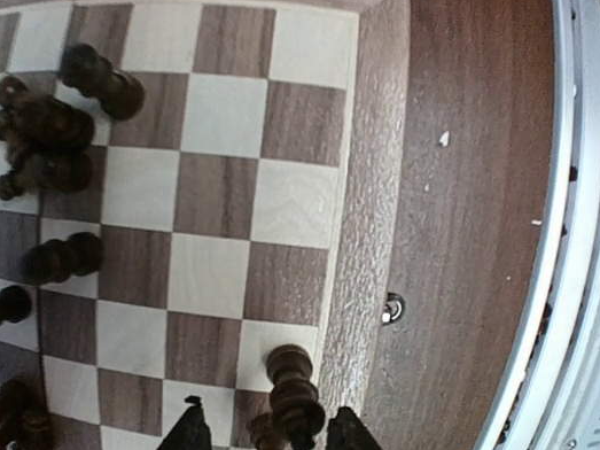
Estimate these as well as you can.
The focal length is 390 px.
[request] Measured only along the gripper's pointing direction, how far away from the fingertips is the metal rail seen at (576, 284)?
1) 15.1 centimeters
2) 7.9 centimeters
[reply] 2
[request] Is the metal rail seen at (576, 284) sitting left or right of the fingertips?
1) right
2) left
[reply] 1
